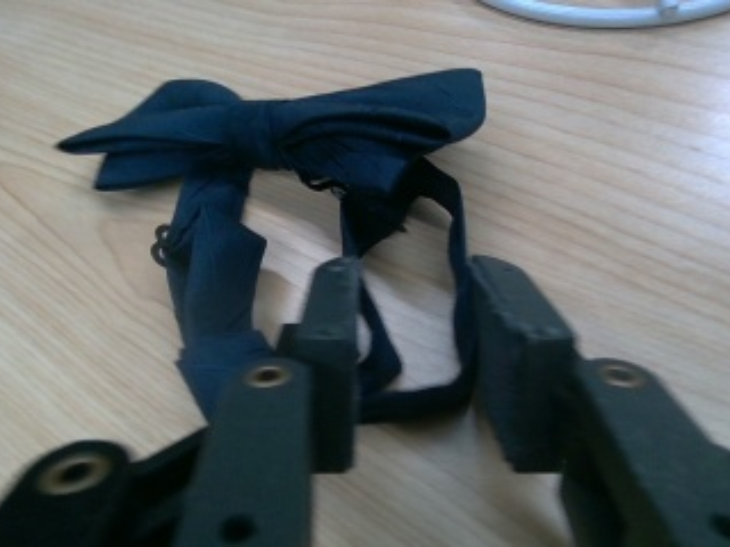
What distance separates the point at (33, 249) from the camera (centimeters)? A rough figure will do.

15

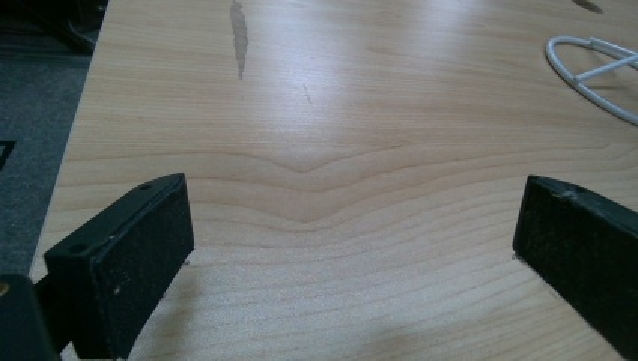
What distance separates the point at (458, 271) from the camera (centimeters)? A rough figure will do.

13

